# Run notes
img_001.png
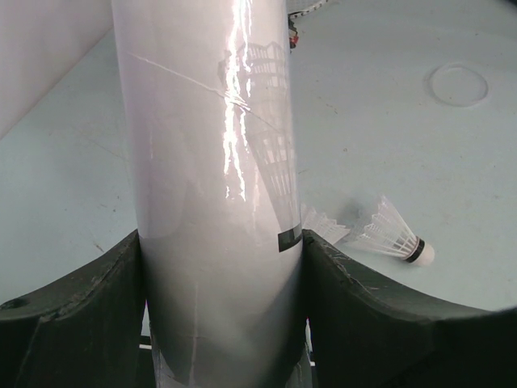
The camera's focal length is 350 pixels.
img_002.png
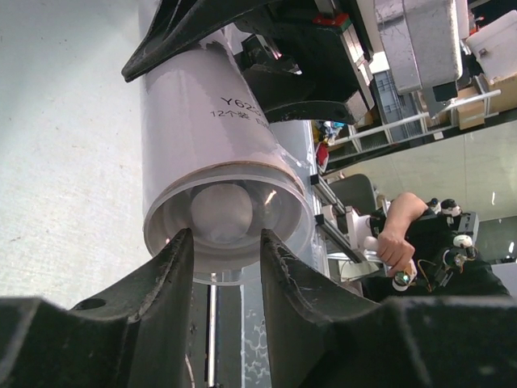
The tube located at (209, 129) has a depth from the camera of 0.139m.
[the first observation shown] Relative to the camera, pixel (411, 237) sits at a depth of 0.348m.
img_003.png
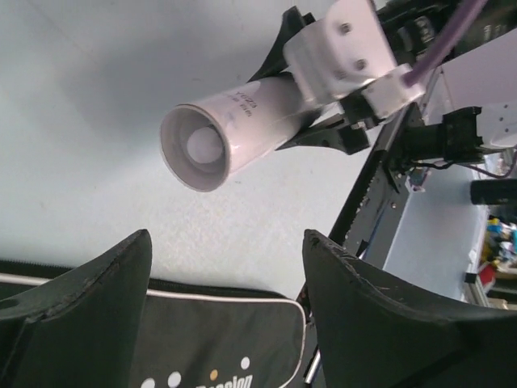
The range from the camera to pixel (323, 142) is 0.290m.
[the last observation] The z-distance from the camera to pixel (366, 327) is 0.082m.
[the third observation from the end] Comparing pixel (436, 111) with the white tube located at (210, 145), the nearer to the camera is the white tube located at (210, 145).
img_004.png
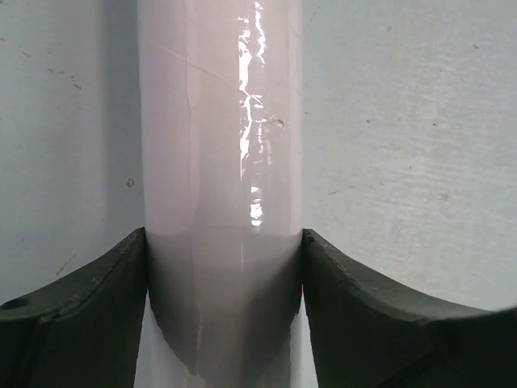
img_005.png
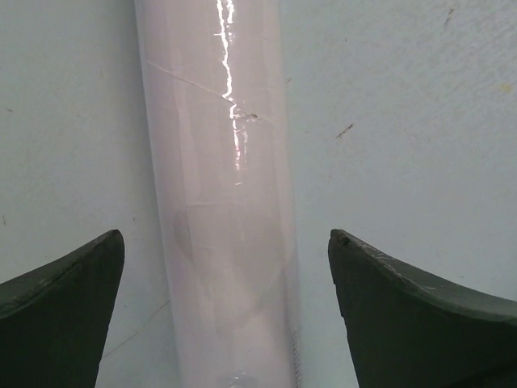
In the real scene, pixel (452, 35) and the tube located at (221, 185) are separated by 0.134m, point to point.
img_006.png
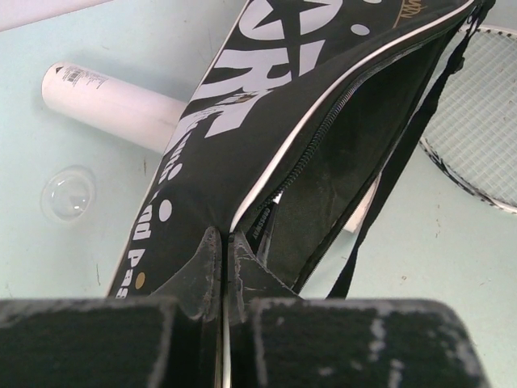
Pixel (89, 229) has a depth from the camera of 0.406m.
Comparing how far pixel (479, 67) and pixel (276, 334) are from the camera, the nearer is pixel (276, 334).
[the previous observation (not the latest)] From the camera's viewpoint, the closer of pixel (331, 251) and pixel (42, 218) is pixel (331, 251).
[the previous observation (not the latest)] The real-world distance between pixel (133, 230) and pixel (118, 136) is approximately 0.060m.
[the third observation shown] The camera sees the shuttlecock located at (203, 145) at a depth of 0.245m.
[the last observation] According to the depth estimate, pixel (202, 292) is 0.081m from the camera.
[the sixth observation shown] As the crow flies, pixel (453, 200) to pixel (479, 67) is 0.164m.
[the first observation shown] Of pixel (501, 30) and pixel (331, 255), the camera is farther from pixel (501, 30).
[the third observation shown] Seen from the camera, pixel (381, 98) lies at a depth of 0.193m.
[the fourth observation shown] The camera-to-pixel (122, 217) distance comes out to 0.178m.
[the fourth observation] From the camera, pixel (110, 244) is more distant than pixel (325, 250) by 0.062m.
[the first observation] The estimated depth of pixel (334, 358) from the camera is 0.101m.
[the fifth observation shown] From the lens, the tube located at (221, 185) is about 0.144m away.
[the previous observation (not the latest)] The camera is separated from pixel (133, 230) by 0.216m.
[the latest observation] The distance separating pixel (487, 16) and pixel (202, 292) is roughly 0.514m.
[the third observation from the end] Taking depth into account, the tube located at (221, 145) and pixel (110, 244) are 0.100m apart.
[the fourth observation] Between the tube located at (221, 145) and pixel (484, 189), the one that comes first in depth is the tube located at (221, 145).
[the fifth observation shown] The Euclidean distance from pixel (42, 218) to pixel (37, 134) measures 0.056m.
